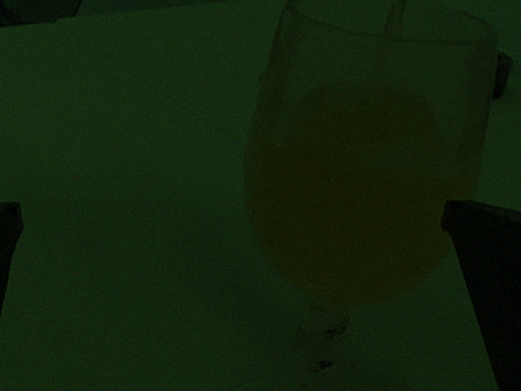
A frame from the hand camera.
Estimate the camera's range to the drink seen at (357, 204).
7.1in

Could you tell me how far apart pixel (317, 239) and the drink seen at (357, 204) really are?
0.7in

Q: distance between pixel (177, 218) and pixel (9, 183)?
4.4in

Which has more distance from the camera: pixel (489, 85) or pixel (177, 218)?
Pixel (177, 218)

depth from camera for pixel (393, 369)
11.9in

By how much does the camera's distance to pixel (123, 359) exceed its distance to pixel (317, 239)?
3.7in

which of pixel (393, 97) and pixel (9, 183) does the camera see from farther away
Pixel (9, 183)

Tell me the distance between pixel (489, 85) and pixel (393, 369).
6.3in

